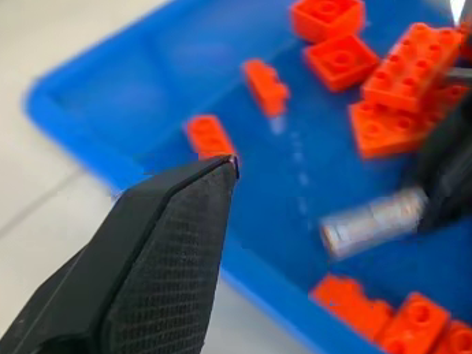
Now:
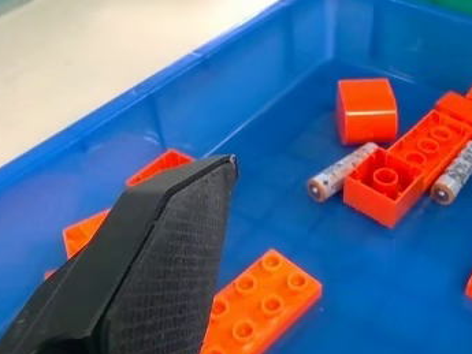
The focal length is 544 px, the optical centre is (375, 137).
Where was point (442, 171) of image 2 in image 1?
out of view
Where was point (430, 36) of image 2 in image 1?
out of view
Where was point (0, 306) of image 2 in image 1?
[214, 80]
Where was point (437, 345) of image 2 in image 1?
out of view
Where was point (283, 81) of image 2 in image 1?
out of view
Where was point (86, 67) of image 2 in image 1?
out of view
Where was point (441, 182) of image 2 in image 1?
out of view
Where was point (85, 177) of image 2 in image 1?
out of view
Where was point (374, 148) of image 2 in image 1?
out of view
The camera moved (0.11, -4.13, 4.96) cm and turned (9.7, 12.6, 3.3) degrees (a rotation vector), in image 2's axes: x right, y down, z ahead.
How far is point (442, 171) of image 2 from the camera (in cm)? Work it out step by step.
Match in image 1: out of view, so can't triangulate
Depth: about 28.9 cm
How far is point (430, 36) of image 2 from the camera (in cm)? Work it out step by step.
Match in image 1: out of view, so can't triangulate
Depth: about 34.8 cm
